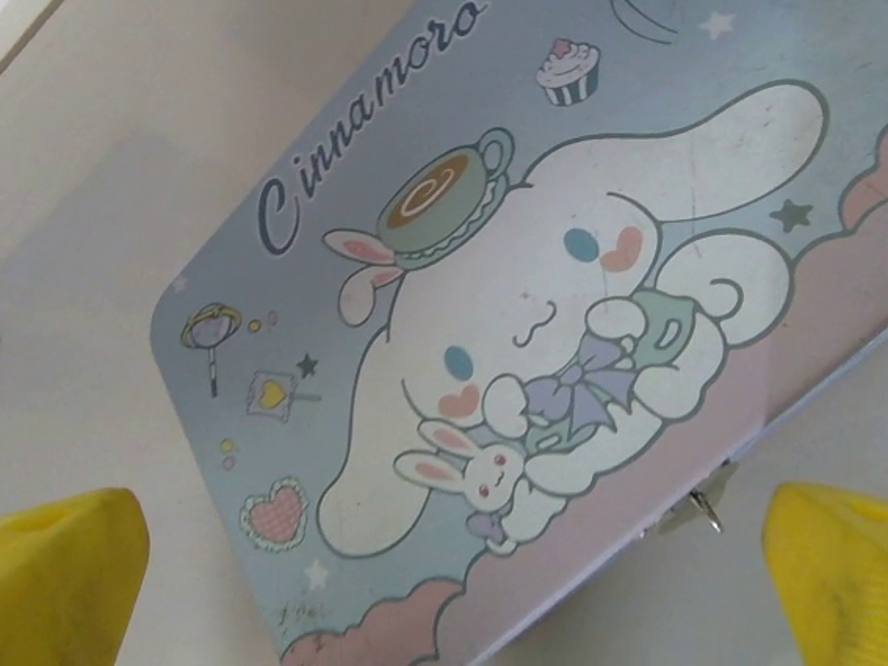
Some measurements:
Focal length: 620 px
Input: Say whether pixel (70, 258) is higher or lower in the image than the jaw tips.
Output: Higher.
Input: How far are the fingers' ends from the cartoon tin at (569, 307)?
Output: 4.8 centimetres.
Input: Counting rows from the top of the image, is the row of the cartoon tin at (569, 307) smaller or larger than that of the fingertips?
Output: Smaller.
